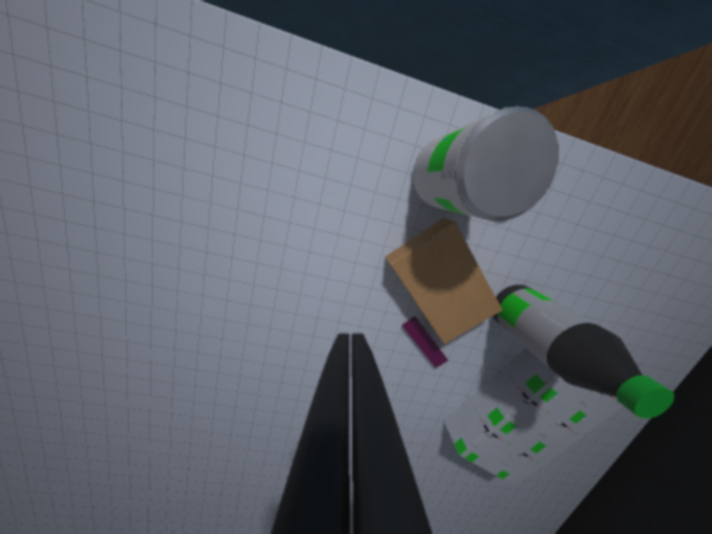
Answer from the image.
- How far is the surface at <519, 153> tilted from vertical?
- Roughly 90 deg.
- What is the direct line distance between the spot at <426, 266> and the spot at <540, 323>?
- Roughly 0.131m.
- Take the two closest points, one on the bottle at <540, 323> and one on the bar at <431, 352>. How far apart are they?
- Roughly 0.084m.
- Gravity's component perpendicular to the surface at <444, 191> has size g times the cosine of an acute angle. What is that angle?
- Roughly 90 deg.
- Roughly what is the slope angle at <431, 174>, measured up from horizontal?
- Roughly 90 deg.
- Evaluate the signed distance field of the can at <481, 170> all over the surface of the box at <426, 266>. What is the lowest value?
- Roughly 0.012m.
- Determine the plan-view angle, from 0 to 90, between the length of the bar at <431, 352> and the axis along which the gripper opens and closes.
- Roughly 53 deg.
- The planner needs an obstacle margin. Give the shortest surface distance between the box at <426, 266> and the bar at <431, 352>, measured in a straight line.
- Roughly 0.010m.
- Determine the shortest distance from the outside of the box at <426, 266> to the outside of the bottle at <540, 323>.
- Roughly 0.009m.
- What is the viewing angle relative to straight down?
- Roughly 20 deg.
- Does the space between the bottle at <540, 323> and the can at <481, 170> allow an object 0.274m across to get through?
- No.
